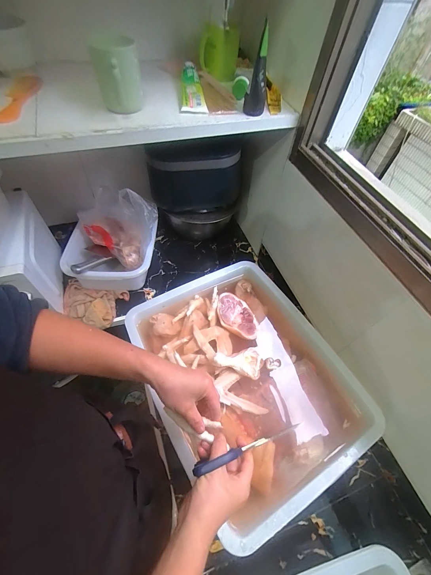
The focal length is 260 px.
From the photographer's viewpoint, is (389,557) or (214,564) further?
(214,564)

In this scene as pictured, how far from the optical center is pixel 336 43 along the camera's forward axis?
40.3 centimetres

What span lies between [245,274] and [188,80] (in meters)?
0.43

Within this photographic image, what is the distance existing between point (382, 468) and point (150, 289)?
29.30 inches

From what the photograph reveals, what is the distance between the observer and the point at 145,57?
0.47m

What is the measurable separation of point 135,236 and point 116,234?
6.2 cm

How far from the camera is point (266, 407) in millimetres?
573

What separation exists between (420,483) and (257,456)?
309 mm

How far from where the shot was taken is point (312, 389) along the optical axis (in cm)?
60.0

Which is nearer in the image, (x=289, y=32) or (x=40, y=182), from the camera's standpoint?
(x=289, y=32)

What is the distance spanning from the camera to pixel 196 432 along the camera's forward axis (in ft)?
1.34

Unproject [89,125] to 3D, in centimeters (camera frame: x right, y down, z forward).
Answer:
(-21.3, -27.4, 44.4)

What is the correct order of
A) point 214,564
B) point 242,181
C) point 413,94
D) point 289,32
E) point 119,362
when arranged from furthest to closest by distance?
1. point 413,94
2. point 242,181
3. point 214,564
4. point 289,32
5. point 119,362

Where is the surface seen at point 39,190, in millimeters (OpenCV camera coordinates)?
(-509, -282, 754)

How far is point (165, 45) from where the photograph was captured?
46.1cm

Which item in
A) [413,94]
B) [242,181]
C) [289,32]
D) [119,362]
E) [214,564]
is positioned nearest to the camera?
[119,362]

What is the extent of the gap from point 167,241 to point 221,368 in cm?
51.6

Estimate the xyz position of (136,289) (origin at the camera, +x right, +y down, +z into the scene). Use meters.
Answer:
(-0.242, 0.007, 0.801)

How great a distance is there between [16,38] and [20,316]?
0.42 metres

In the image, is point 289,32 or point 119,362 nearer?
point 119,362

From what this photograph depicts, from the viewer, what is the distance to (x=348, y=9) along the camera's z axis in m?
0.37

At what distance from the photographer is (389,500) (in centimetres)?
56.1

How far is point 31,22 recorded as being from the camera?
35.2cm
